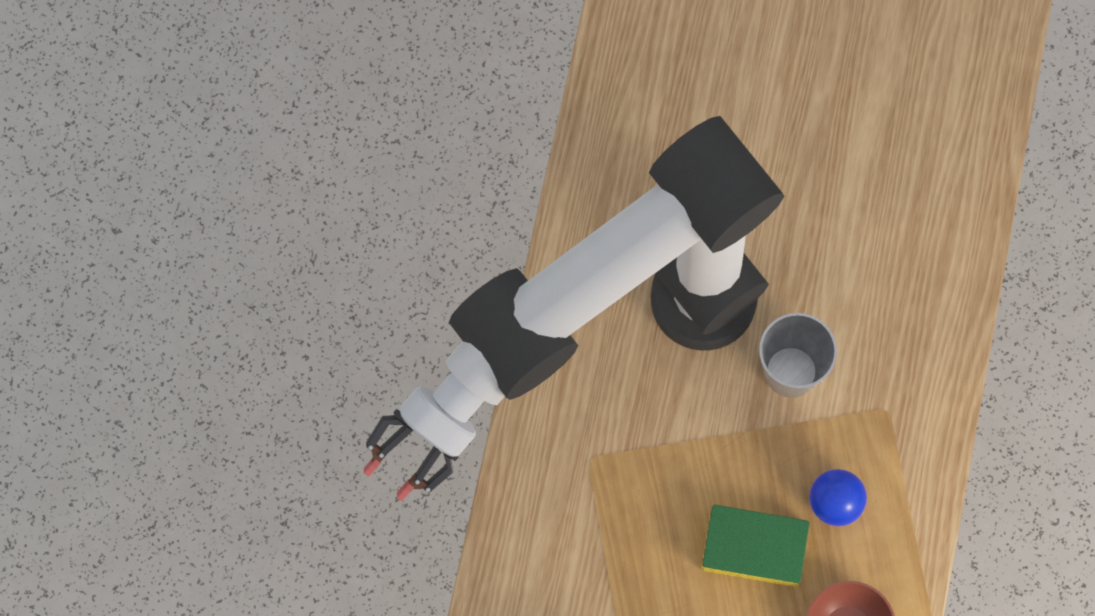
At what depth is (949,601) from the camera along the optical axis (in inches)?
157.31

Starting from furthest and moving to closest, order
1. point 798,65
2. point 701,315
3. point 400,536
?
1. point 400,536
2. point 798,65
3. point 701,315

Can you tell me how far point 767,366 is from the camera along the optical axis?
11.251ft

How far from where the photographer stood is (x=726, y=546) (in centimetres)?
334.9

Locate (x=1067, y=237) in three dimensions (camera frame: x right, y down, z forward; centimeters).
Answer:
(74.3, -10.1, 413.2)

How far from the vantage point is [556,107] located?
4.185 meters

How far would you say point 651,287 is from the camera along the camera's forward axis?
343.0 centimetres

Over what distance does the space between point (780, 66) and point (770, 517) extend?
22.37 inches

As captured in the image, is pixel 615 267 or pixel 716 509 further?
pixel 716 509

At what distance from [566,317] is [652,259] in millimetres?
118

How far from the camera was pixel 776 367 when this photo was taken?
3.432m

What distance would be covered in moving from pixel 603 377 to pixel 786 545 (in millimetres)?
297

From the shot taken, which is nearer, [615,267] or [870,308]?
[615,267]

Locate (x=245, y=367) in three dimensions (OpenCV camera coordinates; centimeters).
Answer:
(-42.7, 8.5, 408.5)

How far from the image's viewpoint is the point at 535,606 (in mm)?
3362

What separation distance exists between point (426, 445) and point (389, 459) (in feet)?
0.181

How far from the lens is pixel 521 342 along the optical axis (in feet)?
10.041
